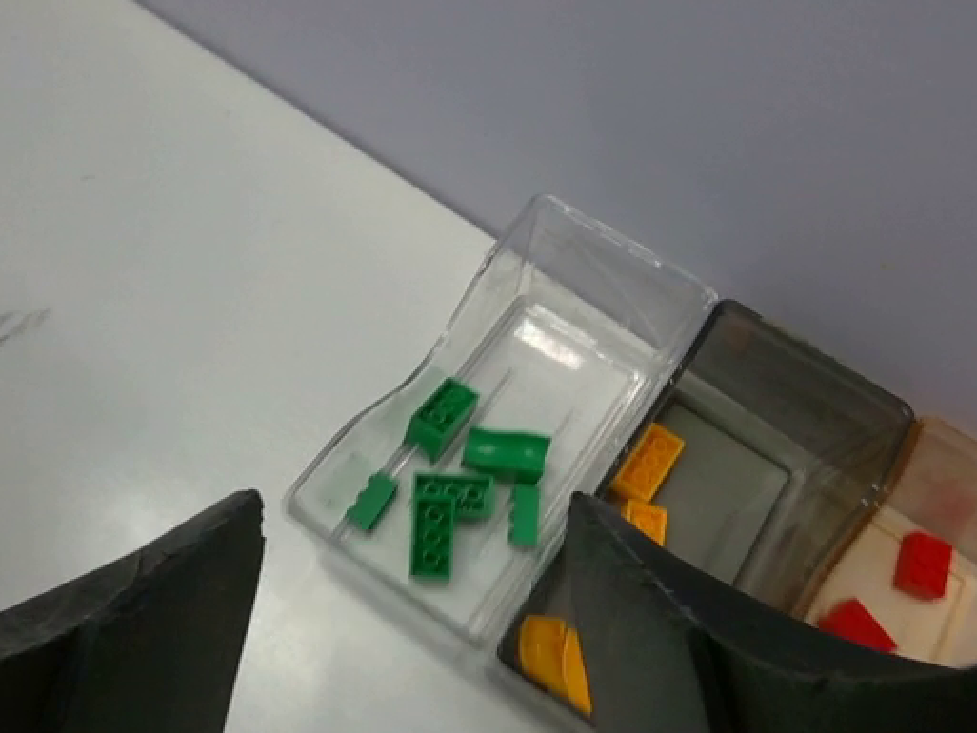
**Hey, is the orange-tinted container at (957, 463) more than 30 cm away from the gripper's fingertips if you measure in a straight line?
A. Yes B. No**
B.

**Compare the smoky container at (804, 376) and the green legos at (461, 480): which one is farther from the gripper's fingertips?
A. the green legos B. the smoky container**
B.

